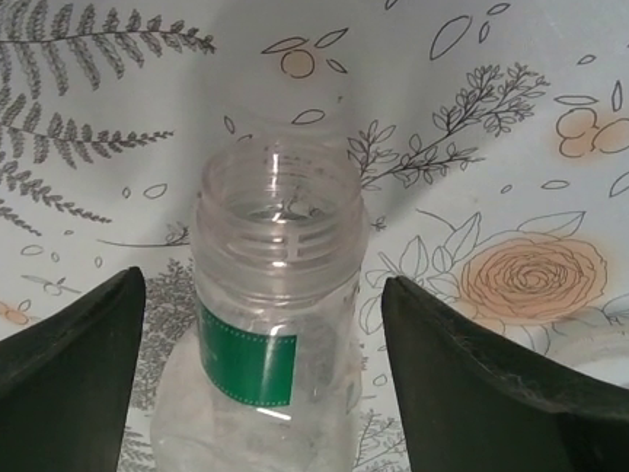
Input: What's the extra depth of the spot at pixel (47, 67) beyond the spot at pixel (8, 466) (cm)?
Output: Approx. 6.1 centimeters.
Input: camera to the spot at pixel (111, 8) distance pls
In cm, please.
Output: Approx. 11.9 centimeters.
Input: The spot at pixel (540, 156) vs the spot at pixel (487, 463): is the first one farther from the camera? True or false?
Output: True.
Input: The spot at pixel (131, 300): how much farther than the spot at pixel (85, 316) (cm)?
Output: Approx. 2.7 centimeters.
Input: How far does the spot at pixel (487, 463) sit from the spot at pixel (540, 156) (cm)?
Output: Approx. 7.9 centimeters.
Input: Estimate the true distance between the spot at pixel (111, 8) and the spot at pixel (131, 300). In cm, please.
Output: Approx. 6.6 centimeters.
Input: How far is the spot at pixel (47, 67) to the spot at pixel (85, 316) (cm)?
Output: Approx. 6.6 centimeters.
